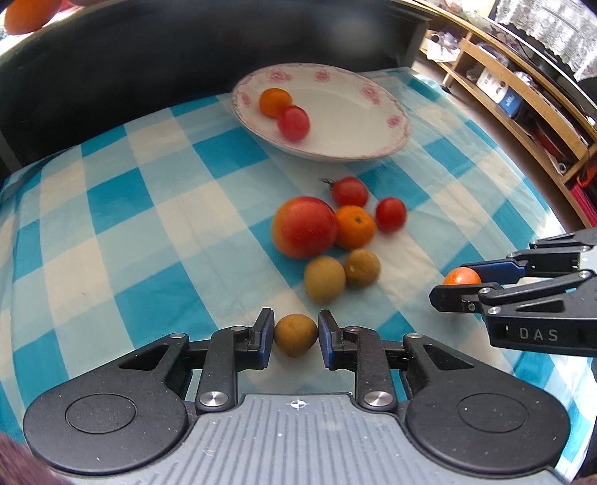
sensor-to-spot at pixel (429,162) distance: 27 cm
sensor-to-spot at pixel (458,348) distance: 18 cm
sensor-to-spot at pixel (108,100) distance: 21 cm
sensor-to-spot at pixel (507,252) distance: 22 cm
sensor-to-spot at pixel (464,268) distance: 16 cm
sensor-to-spot at pixel (190,228) distance: 19 cm
3D distance between the spot at pixel (507,252) and the spot at pixel (458,348): 12 cm
